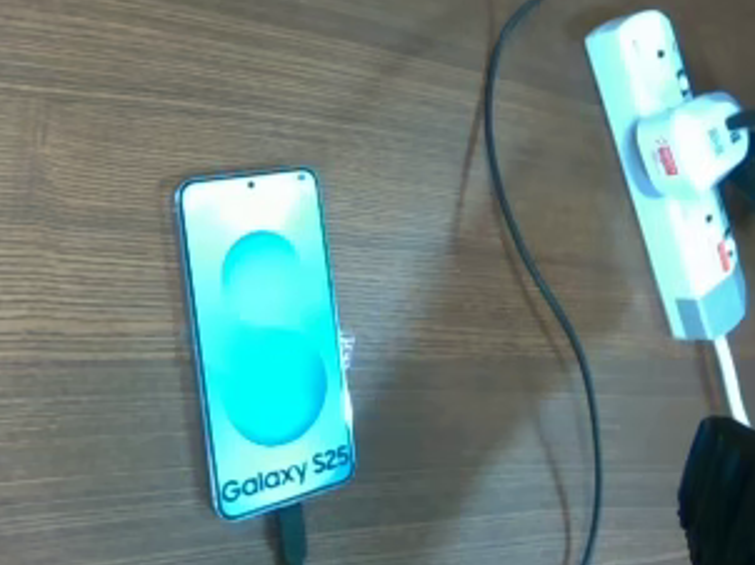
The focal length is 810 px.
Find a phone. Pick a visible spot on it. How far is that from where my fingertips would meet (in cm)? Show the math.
Where the fingertips would meet: pixel (293, 459), depth ≈ 9.5 cm
Phone: pixel (258, 278), depth ≈ 36.1 cm
Forward = object depth - fingertip depth = 36.1 - 9.5 = 26.6 cm
Right of the fingertips ≈ -1.8 cm
Down from the fingertips ≈ 1.3 cm
Straight-line distance = sqrt(forward^2 + right^2 + down^2) = sqrt(26.6^2 + (-1.8)^2 + 1.3^2) = 26.7 cm
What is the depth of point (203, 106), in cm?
36.3
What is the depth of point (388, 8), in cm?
42.3
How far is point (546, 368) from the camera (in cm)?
45.4
